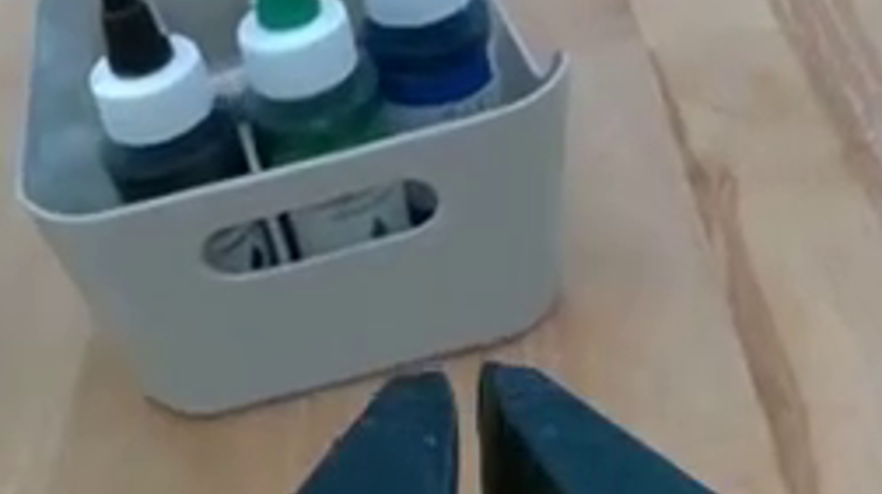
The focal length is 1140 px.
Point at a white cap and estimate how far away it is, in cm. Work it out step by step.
Position in the image: (295, 61)
Edge pixels: (246, 64), (350, 33)
Span in pixels = sqrt((350 - 246)^2 + (64 - 33)^2) = 109 px
True span ≈ 2.6 cm
Depth = focal length * true span / span in pixels = 1140 * 2.6 / 109 = 27.2 cm
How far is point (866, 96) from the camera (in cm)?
36.0
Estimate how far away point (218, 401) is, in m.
0.30
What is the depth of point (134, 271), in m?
0.27
